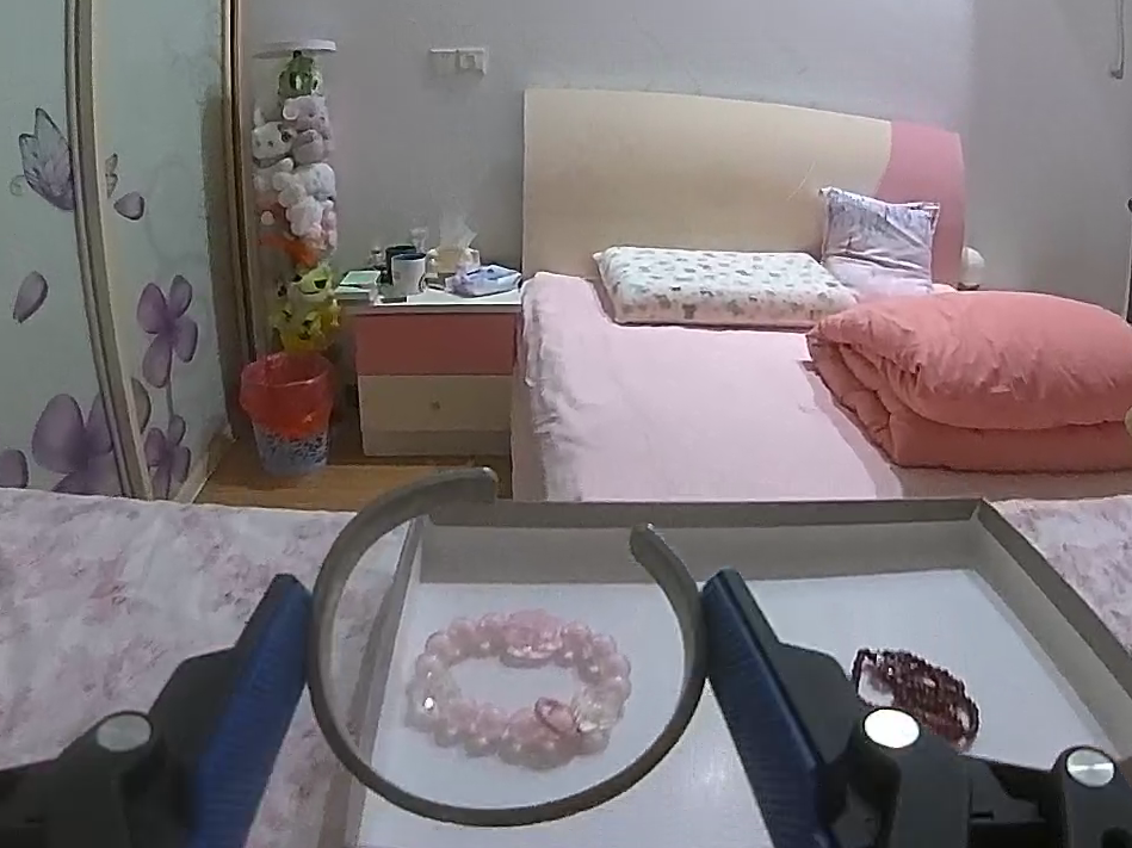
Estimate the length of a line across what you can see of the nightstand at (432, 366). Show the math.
True span ~ 46.4 cm
Edges: (432, 291), (432, 456)
Span in the image = 456 - 291 = 165 px
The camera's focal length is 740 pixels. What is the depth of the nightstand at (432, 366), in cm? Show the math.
Depth = focal length * true span / span in the image = 740 * 46.4 / 165 = 208.1 cm
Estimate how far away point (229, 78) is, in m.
1.92
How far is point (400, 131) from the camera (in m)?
2.06
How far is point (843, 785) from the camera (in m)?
0.07
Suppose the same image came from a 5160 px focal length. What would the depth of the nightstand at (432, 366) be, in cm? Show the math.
Depth = focal length * true span / span in the image = 5160 * 46.4 / 165 = 1451.1 cm
